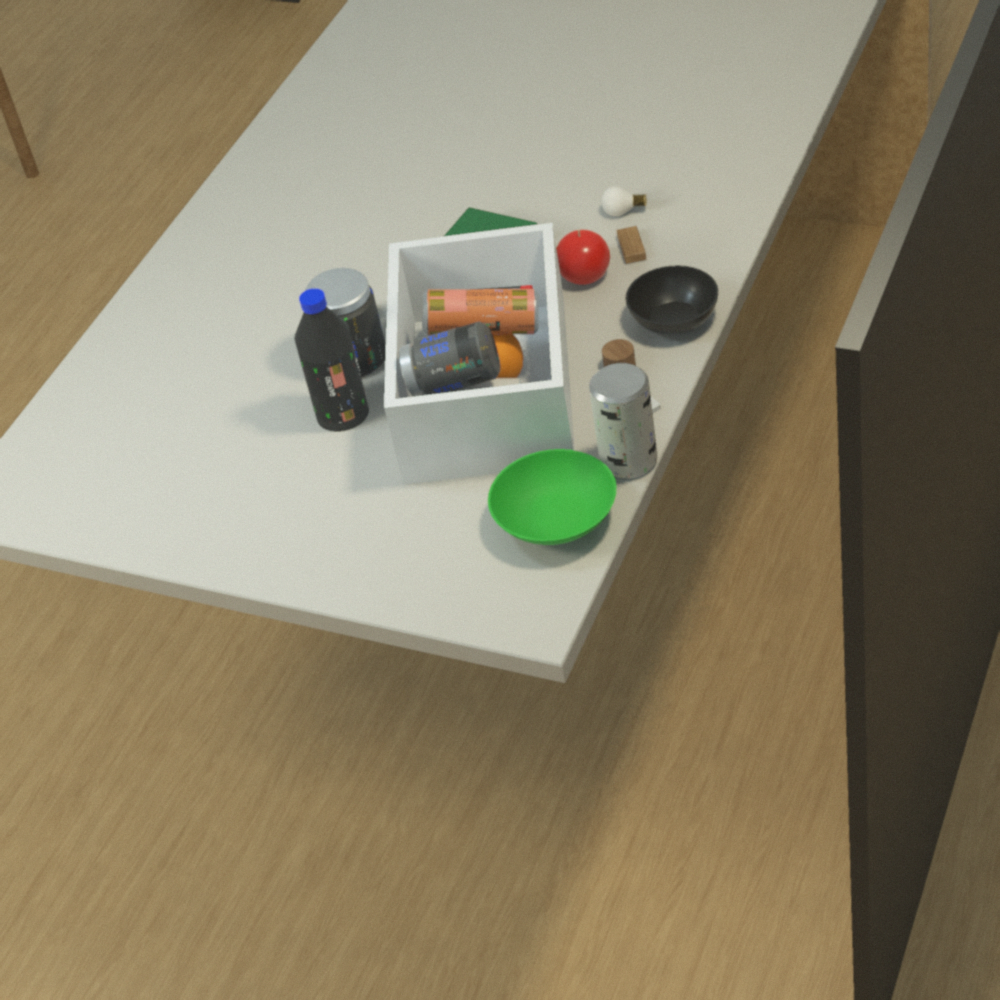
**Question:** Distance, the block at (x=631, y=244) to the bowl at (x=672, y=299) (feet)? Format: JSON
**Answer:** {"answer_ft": 0.4}

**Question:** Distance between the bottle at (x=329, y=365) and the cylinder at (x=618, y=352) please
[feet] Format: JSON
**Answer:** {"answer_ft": 1.1}

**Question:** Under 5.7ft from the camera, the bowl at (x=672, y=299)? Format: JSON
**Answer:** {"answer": false}

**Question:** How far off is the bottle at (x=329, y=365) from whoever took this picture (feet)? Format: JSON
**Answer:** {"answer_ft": 7.5}

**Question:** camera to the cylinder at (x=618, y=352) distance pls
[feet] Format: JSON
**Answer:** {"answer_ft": 7.7}

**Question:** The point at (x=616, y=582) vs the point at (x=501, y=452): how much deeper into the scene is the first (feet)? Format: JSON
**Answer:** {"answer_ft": 2.4}

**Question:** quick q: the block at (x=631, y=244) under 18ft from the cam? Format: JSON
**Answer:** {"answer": true}

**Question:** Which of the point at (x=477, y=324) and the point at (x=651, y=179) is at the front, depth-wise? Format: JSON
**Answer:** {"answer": "point at (x=477, y=324)"}

